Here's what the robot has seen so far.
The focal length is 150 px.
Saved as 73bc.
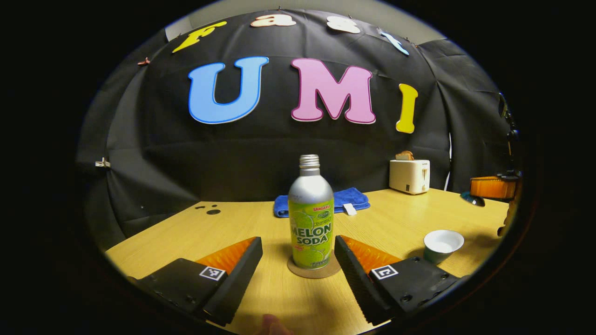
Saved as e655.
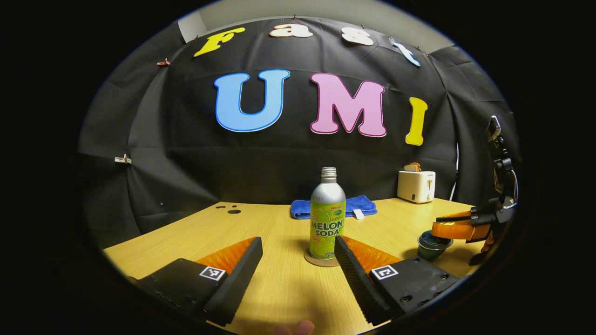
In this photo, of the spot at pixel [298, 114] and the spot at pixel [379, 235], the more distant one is the spot at pixel [298, 114].
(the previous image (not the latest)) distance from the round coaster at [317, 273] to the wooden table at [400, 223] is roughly 0.253 m
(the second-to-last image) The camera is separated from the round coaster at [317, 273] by 0.167 m.
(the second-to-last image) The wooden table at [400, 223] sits 0.282 m from the camera.
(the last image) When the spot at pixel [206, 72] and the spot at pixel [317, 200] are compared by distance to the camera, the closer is the spot at pixel [317, 200].
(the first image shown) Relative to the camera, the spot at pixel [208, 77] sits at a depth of 0.378 m.
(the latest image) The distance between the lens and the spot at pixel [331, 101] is 0.517 m.
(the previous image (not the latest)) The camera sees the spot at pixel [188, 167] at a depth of 0.459 m.
